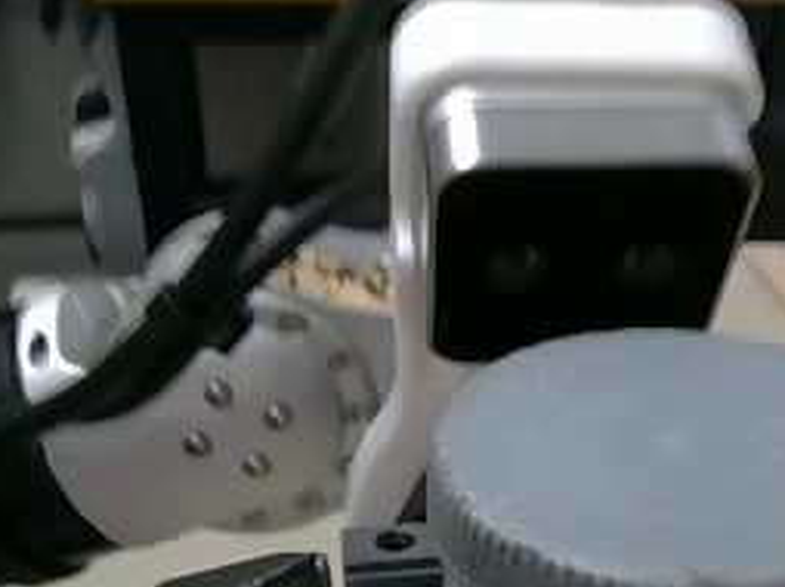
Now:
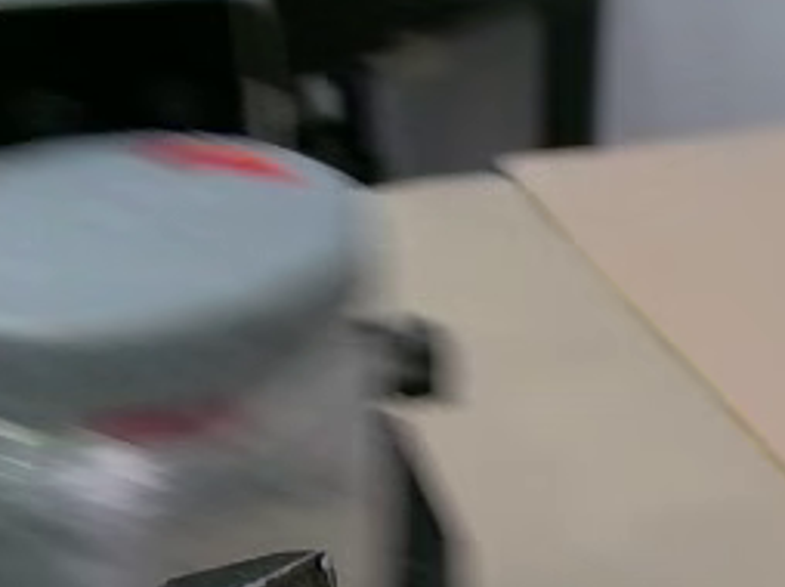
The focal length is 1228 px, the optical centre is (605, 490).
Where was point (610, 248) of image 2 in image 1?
out of view
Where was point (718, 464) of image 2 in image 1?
out of view
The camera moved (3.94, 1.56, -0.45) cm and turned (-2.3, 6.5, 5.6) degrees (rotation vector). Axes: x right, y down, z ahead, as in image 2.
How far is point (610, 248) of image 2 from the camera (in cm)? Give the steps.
In image 1: out of view, so can't triangulate
Depth by eye ≈ 66.7 cm
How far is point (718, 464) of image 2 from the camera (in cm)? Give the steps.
In image 1: out of view, so can't triangulate
Depth by eye ≈ 50.7 cm
